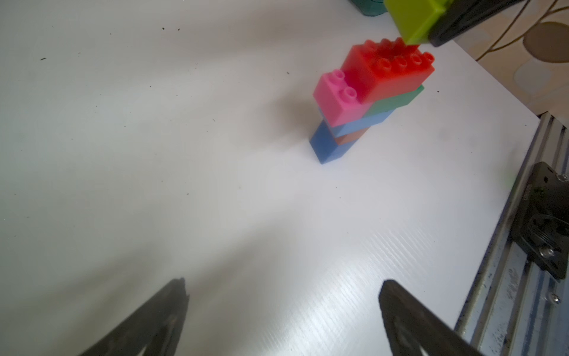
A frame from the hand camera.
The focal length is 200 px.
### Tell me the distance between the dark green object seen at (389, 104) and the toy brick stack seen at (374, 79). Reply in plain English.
A string stretched from the dark green object seen at (389, 104) to the toy brick stack seen at (374, 79) would measure 3.9 cm.

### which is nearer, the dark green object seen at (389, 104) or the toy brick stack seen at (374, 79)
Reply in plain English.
Measured from the camera, the closer of the dark green object seen at (389, 104) and the toy brick stack seen at (374, 79) is the toy brick stack.

